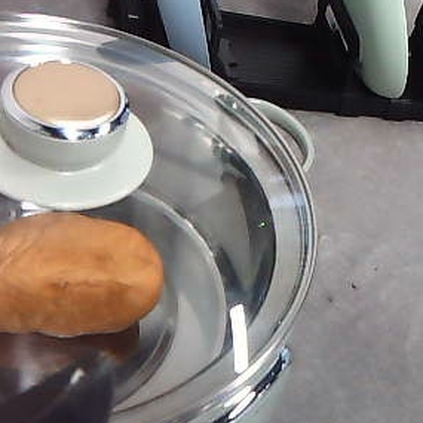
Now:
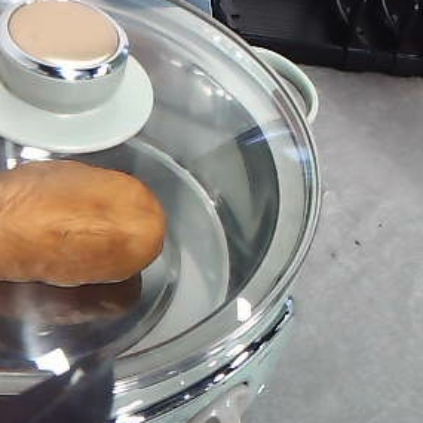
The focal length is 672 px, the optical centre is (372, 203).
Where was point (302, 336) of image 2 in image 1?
[299, 382]
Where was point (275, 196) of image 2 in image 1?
[272, 244]
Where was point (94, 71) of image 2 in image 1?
[95, 131]
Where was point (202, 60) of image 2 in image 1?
[201, 112]
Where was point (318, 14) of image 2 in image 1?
[313, 61]
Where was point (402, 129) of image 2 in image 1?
[397, 173]
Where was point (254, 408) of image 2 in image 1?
out of view
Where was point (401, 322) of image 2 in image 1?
[398, 367]
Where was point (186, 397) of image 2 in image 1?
out of view
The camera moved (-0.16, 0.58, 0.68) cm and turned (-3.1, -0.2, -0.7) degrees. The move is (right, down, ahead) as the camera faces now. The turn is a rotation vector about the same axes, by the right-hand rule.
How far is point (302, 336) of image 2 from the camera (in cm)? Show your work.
Match in image 1: (299, 382)
Lens distortion: small
Without the rotation = (299, 382) rotated by (3.1, 0.2, 0.7) degrees = (300, 343)
Disparity in y = 343 − 336 = 7 px, too small to triangulate
Depth ≈ 43.8 cm
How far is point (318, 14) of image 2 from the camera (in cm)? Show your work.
Match in image 1: (313, 61)
Lens distortion: small
Without the rotation = (313, 61) rotated by (3.1, 0.2, 0.7) degrees = (317, 22)
Disparity in y = 22 − 14 = 8 px, too small to triangulate
Depth ≈ 65.9 cm
